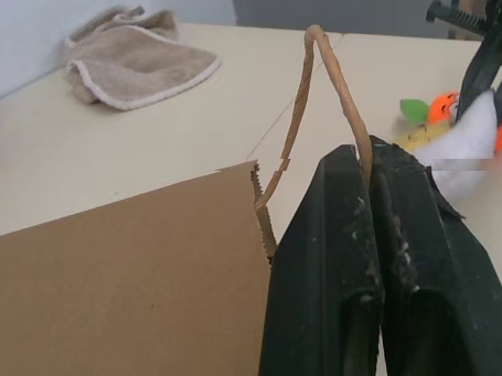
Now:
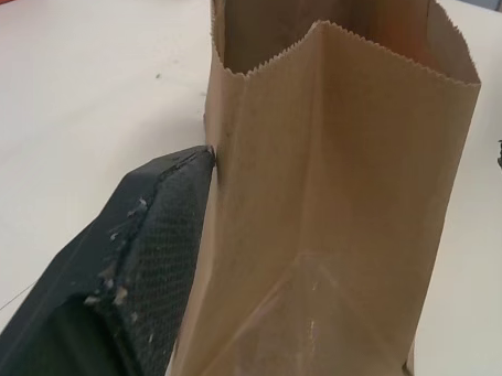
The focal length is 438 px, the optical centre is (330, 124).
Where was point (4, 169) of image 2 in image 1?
out of view
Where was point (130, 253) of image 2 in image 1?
on the gripper
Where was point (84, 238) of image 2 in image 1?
on the gripper
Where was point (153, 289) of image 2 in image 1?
on the gripper
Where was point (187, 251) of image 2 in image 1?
on the gripper
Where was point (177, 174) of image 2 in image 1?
on the gripper
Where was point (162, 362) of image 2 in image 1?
on the gripper
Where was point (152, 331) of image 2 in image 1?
on the gripper
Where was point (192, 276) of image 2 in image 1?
on the gripper
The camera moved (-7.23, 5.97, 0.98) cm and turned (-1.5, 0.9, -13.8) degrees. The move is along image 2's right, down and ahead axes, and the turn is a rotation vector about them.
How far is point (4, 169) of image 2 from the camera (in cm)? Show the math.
Same point in image 1: out of view, so can't triangulate
Depth ≈ 25.5 cm
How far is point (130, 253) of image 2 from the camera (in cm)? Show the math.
Same point in image 1: it moves with the camera, so can't triangulate
Depth ≈ 6.0 cm
